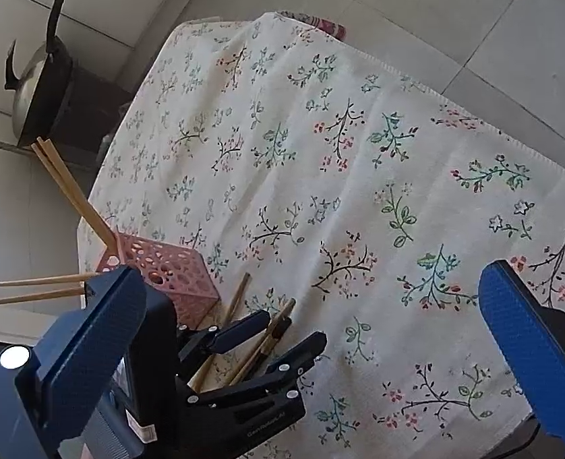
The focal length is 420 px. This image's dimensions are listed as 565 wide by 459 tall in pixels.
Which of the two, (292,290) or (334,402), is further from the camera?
(292,290)

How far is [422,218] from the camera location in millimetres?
273

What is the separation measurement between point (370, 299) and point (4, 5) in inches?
51.15

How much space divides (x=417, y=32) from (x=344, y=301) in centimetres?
50.6

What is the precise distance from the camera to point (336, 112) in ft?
1.118

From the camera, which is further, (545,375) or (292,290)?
(292,290)

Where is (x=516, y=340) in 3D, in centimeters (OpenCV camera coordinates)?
(5.6, 3.0, 8.9)

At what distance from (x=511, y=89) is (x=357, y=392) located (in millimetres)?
444

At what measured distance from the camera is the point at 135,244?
0.391 meters

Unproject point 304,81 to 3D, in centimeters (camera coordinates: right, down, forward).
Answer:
(2.0, -13.9, 37.6)

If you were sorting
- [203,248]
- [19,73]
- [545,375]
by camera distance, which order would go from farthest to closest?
1. [19,73]
2. [203,248]
3. [545,375]

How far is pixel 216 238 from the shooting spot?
0.429 metres

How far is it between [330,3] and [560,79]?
50.7 cm

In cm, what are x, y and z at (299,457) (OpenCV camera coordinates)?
(1.0, 19.3, 31.2)

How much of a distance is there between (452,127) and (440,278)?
0.349ft

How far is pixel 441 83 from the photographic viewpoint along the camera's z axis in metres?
0.560

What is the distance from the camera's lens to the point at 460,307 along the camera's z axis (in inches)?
9.58

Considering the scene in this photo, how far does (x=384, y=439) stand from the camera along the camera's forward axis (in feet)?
0.862

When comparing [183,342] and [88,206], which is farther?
[88,206]

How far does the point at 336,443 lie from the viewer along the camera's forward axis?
0.949ft

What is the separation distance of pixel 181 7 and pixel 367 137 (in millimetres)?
1182

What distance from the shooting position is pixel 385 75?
1.059 feet

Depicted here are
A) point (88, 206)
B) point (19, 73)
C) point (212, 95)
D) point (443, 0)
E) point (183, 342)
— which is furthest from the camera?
point (19, 73)
